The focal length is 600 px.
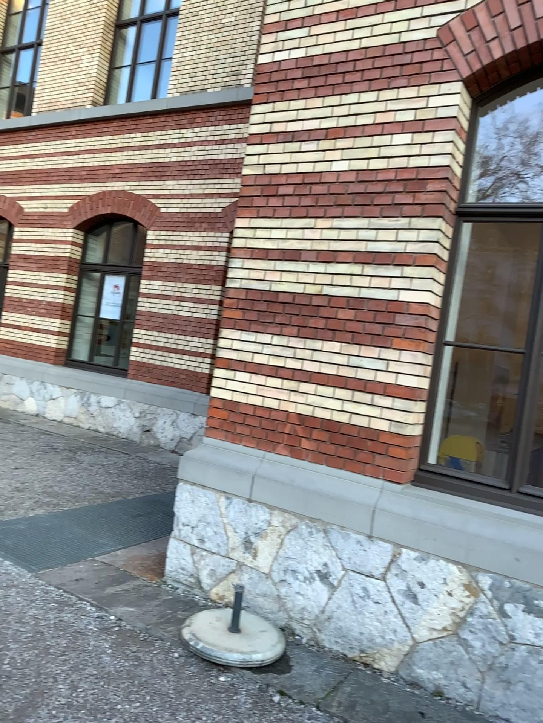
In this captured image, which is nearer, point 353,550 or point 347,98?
point 353,550

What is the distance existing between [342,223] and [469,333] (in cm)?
117

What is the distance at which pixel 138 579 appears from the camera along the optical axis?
401cm

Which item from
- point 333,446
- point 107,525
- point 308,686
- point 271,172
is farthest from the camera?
point 107,525

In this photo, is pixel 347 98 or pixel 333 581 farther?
pixel 347 98

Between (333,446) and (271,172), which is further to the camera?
(271,172)

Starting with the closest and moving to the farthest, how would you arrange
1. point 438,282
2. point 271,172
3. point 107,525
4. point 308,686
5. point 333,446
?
point 308,686 < point 438,282 < point 333,446 < point 271,172 < point 107,525

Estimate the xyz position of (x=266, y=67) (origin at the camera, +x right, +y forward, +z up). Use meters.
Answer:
(-0.03, 4.18, 1.99)

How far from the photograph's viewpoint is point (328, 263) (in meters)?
3.78

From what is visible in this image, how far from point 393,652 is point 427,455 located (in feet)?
3.63

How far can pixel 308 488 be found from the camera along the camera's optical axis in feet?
11.9

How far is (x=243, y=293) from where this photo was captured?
4.13 m

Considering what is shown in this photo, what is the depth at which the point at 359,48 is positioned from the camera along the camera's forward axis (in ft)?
12.5

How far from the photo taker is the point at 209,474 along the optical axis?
3988mm

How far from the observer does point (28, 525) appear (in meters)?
4.77

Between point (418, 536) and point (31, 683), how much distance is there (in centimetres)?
204

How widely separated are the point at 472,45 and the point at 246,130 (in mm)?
1561

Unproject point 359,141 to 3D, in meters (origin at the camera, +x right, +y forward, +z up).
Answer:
(0.55, 3.74, 1.33)

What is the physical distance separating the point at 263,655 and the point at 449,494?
4.41ft

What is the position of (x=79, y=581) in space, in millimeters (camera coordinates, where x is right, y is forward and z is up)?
(-1240, 3889, -1482)

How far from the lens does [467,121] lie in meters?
3.60

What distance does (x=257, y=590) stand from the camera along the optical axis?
148 inches

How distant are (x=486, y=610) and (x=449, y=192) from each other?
2.31 m
